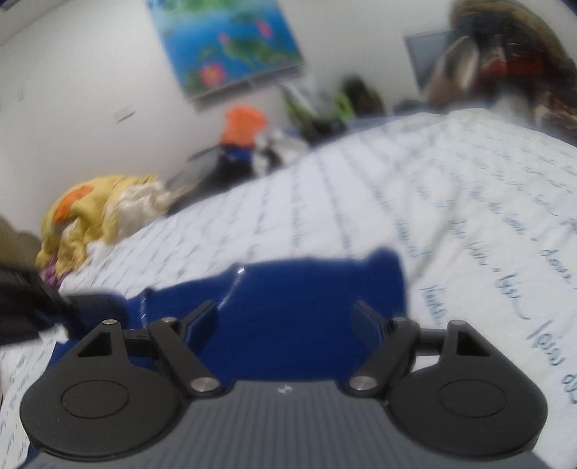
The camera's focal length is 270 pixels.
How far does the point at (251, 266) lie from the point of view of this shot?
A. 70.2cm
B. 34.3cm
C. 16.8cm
B
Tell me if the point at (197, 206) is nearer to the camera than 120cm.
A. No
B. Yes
B
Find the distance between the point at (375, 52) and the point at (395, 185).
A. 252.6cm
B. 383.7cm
A
